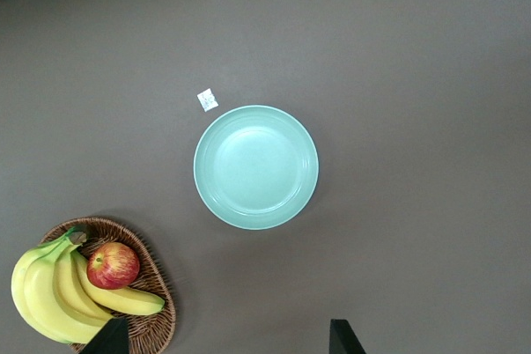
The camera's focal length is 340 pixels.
What left/right and up/down correction puts the small white tag at (x=206, y=99) dead ahead of the jaws (centimeters)? Roughly is fine. Answer in JSON. Use signs: + is right and up.
Answer:
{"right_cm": -6, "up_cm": 18}
After a 50 cm push forward along its pointing axis, is the end effector still shy of the small white tag at (x=206, y=99)? Answer in JSON.
Answer:
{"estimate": false}
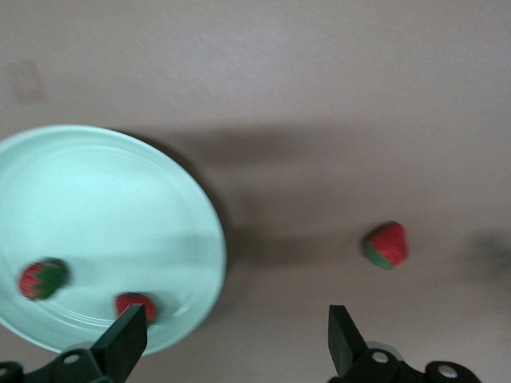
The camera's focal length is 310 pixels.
What left/right and up/down correction puts the pale mint-green plate at (x=104, y=207) dead ahead of the jaws (centimeters)? Roughly is fine. Answer in JSON. Count right and up as positive.
Answer:
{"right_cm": -11, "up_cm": 4}
After a 20 cm push forward along its pointing axis, is the end effector still shy of the pale mint-green plate at (x=104, y=207)? Answer in JSON.
Answer:
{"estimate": false}
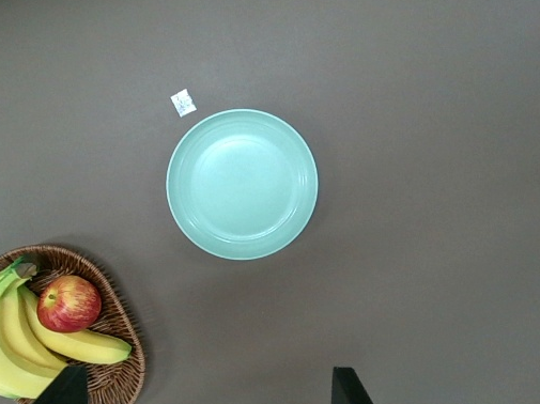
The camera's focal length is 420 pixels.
What left/right and up/down correction puts the tiny white scrap dead ahead of the jaws (centimeters)? Roughly is fine. Answer in JSON. Positive means right and up.
Answer:
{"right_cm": -6, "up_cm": 18}
After a 20 cm push forward along its pointing axis, is the end effector still shy of the pale mint-green plate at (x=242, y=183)? Answer in JSON.
Answer:
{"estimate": true}
